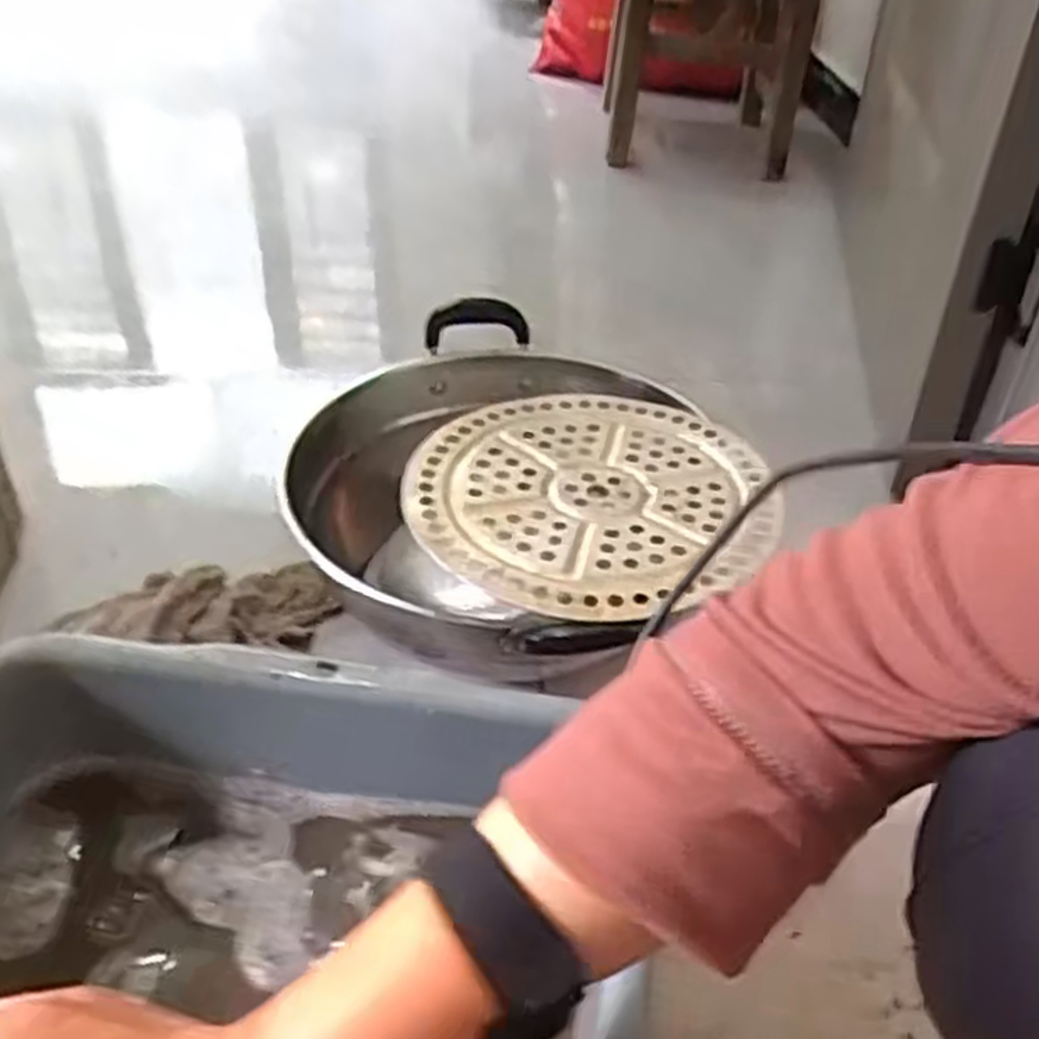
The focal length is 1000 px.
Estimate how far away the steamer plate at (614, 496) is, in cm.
67.2
